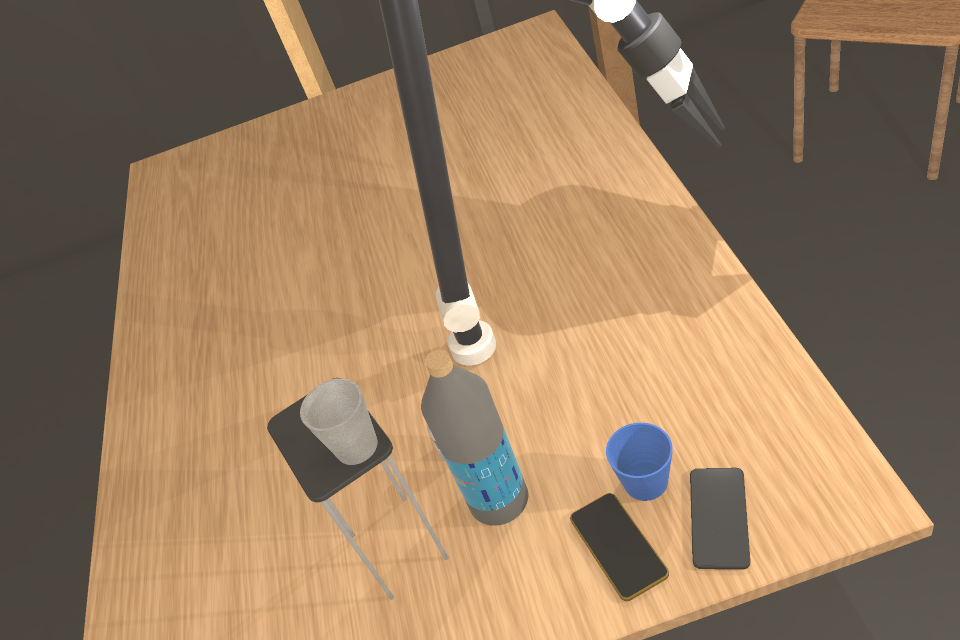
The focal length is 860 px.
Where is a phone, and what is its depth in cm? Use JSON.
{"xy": [719, 519], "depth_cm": 112.0}
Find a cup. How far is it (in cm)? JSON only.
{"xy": [641, 459], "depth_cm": 120.6}
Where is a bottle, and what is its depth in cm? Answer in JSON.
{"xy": [473, 441], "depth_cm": 106.6}
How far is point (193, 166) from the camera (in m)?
2.084
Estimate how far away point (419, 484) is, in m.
1.286
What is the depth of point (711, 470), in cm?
117.1
